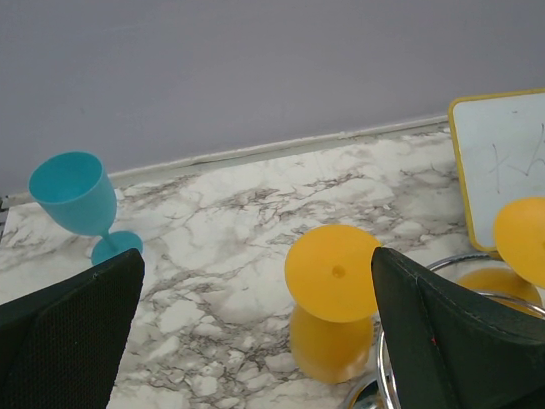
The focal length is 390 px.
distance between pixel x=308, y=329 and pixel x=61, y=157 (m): 0.352
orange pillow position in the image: Not in view
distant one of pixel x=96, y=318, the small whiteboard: small whiteboard
